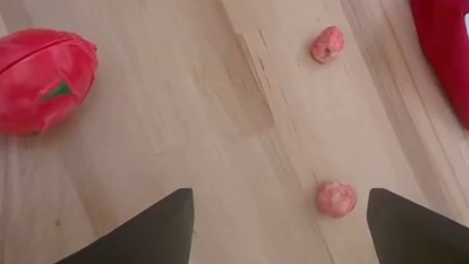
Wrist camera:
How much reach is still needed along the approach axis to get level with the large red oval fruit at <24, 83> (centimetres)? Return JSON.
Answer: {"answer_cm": 6.7}
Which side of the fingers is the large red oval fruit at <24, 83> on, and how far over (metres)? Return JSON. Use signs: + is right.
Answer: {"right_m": -0.113}
